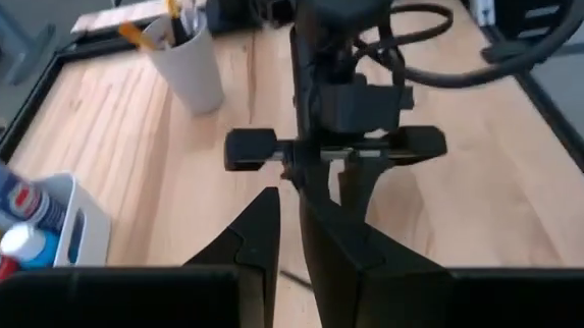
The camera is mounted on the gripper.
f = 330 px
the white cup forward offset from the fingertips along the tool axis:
32.5 centimeters
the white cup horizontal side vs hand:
left
